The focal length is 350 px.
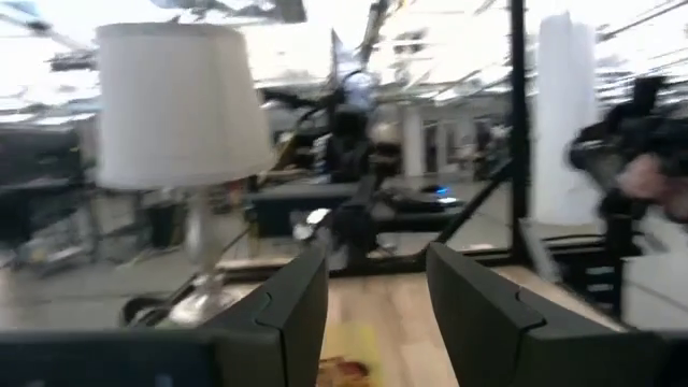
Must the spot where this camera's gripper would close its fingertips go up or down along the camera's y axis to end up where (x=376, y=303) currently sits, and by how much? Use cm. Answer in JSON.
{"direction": "down", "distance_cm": 12.9}

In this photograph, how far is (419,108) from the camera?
161.94 inches

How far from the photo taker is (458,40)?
408.0 centimetres

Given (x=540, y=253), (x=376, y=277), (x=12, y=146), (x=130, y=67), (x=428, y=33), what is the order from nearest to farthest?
(x=130, y=67) → (x=376, y=277) → (x=540, y=253) → (x=12, y=146) → (x=428, y=33)

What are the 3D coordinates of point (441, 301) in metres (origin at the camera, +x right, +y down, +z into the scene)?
(0.025, 0.028, 0.092)

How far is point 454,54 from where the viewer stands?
161.96 inches

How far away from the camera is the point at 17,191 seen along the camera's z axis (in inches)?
117.05

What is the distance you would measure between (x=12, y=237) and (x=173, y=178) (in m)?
3.774

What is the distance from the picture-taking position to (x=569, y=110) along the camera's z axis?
276.8cm

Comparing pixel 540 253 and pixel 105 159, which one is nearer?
pixel 105 159

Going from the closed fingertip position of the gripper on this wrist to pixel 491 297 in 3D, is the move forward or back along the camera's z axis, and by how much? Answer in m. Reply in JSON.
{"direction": "back", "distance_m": 0.040}

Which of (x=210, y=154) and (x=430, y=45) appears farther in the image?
(x=430, y=45)

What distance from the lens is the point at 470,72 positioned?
4.146 m

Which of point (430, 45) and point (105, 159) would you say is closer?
point (105, 159)

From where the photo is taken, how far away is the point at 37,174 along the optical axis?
2.997m

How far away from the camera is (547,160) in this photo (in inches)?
111.99

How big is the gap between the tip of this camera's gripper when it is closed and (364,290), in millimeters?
425

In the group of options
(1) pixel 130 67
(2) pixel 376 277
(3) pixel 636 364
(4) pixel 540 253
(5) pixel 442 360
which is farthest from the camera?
(4) pixel 540 253

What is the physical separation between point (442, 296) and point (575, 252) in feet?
6.140

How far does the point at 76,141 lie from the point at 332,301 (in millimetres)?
3567

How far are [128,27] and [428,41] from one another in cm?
418.8

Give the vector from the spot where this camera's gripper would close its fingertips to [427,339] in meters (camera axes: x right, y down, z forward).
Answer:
(0.083, 0.146, 0.292)

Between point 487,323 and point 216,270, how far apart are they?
1.798ft

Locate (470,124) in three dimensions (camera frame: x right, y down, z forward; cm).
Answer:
(147.3, -86.8, 415.1)

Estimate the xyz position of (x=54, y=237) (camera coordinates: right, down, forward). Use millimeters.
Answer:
(-2702, 372, 3177)

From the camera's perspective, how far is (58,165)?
3044 mm

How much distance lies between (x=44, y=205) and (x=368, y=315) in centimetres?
382.2
